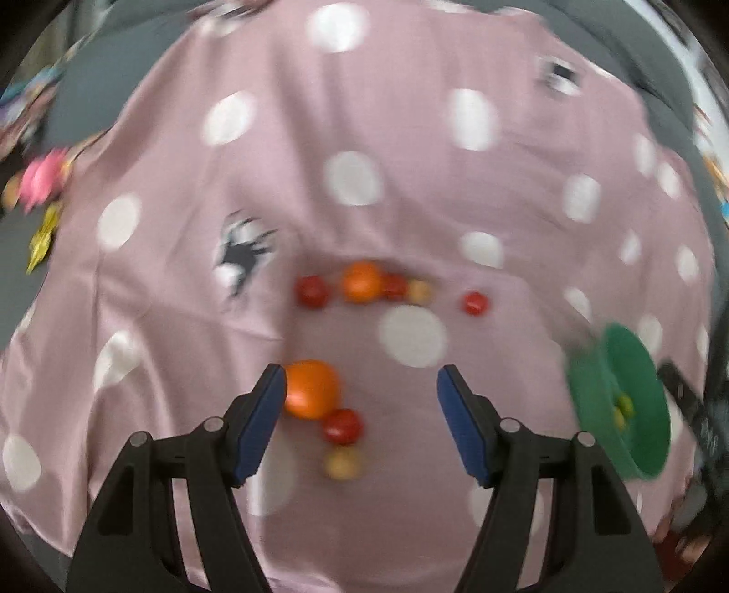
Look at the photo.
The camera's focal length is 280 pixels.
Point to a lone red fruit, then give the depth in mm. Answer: (475, 303), 296 mm
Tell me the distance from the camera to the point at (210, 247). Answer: 264 mm.
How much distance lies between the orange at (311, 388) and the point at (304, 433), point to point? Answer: 37 mm.
